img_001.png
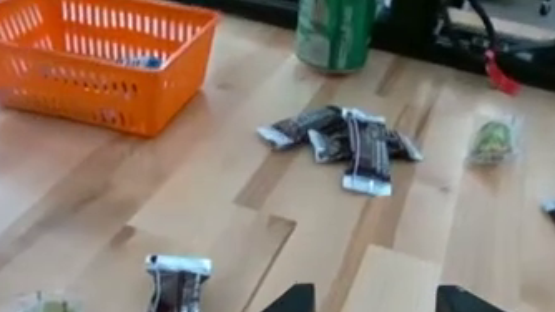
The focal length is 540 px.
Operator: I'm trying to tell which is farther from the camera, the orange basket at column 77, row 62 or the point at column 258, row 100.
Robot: The point at column 258, row 100
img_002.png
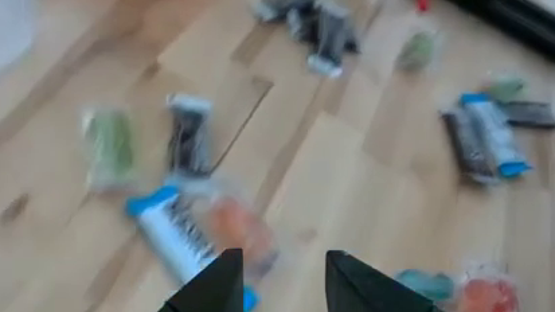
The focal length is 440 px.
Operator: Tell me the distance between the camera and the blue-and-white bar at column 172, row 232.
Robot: Approximately 249 mm
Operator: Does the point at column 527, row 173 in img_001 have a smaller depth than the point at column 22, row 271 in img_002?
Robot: No
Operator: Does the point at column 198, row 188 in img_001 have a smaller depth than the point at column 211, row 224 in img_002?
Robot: No
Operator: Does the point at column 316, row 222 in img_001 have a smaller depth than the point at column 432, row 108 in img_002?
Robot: Yes
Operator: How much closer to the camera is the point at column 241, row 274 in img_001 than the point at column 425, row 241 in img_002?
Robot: 47 mm
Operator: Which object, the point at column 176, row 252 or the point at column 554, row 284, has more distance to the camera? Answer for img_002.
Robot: The point at column 554, row 284
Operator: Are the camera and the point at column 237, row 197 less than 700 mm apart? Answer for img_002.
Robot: Yes
